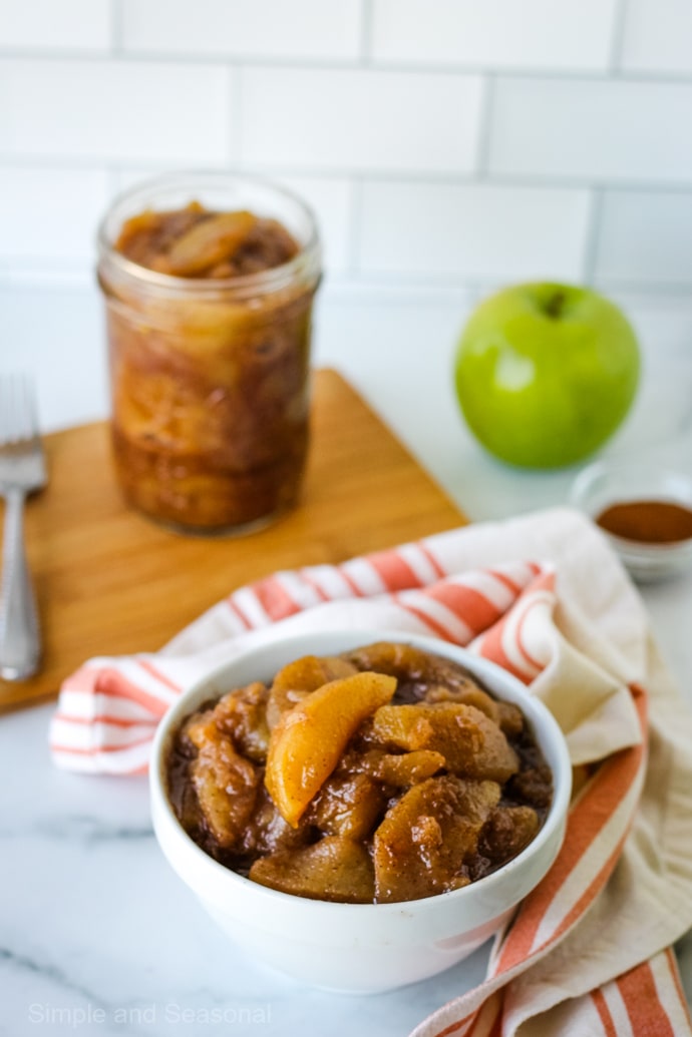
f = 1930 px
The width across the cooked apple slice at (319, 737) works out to 0.020 meters.
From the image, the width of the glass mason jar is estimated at 0.076 meters.
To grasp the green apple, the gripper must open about 0.079 meters.
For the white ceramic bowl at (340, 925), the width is 0.109 meters.
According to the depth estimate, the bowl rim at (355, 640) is 0.620 meters from the camera.
